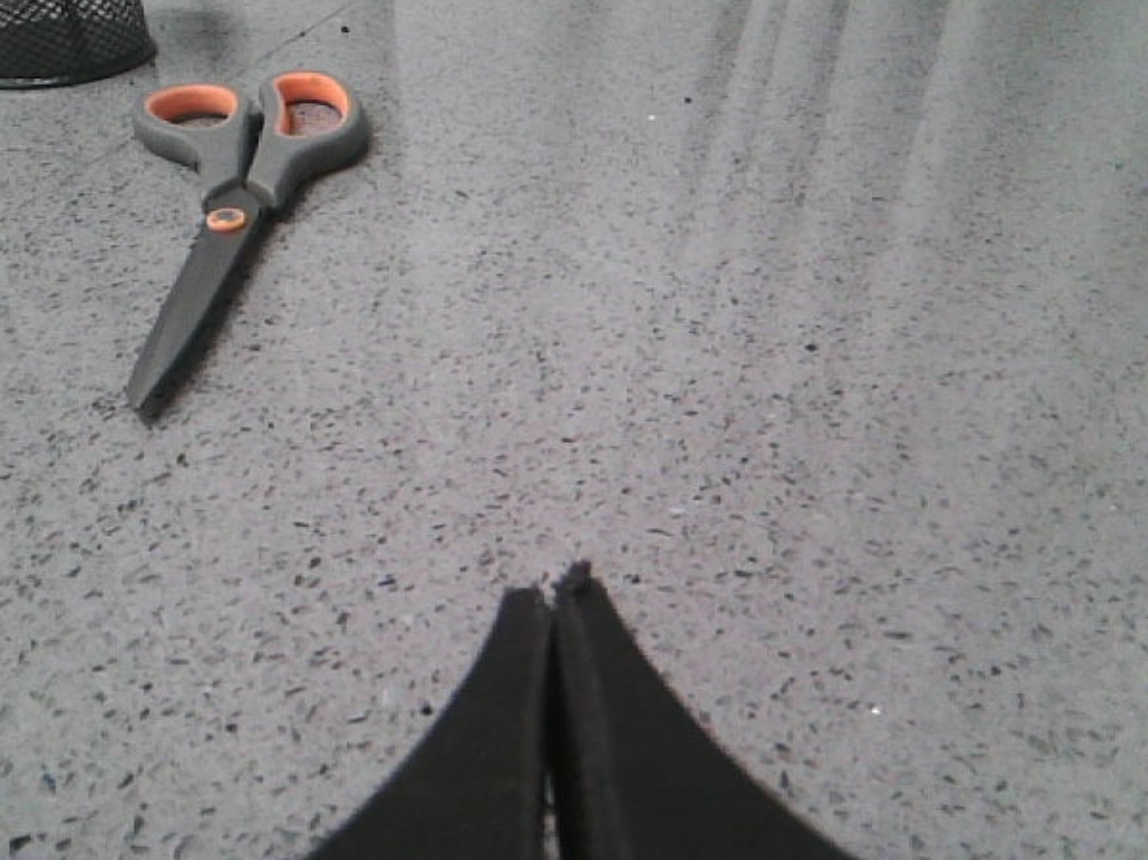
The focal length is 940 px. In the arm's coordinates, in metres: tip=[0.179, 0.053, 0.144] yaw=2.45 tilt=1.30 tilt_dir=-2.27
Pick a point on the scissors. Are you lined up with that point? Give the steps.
Scissors: at (229, 200)
Spot straight below the gripper: (564, 819)
Error right in the picture ~ -0.094 m
Error up in the picture ~ 0.189 m
Picture right, in the arm's axes = (cos(yaw), sin(yaw)) = (cos(2.45), sin(2.45)) = (-0.770, 0.638)
Picture up, in the arm's axes = (-sin(yaw), cos(yaw)) = (-0.638, -0.770)
Move = error right * picture right + error up * picture up = -0.094 * (-0.770, 0.638) + 0.189 * (-0.638, -0.770) = (-0.048, -0.206) m
Goal = tip + move = (0.179, 0.053) + (-0.048, -0.206) = (0.131, -0.153) m
Length of the move = sqrt((-0.048)**2 + (-0.206)**2) = 0.212 m
Lined up (within 0.02 m)? 0.212 >= 0.02, so no
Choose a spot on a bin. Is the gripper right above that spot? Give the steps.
Bin: at (43, 18)
Spot straight below the gripper: (564, 819)
Error right in the picture ~ -0.190 m
Error up in the picture ~ 0.308 m
Picture right, in the arm's axes = (cos(yaw), sin(yaw)) = (cos(2.45), sin(2.45)) = (-0.770, 0.638)
Picture up, in the arm's axes = (-sin(yaw), cos(yaw)) = (-0.638, -0.770)
Move = error right * picture right + error up * picture up = -0.190 * (-0.770, 0.638) + 0.308 * (-0.638, -0.770) = (-0.050, -0.358) m
Goal = tip + move = (0.179, 0.053) + (-0.050, -0.358) = (0.129, -0.305) m
Length of the move = sqrt((-0.050)**2 + (-0.358)**2) = 0.361 m
Lined up (within 0.02 m)? 0.361 >= 0.02, so no
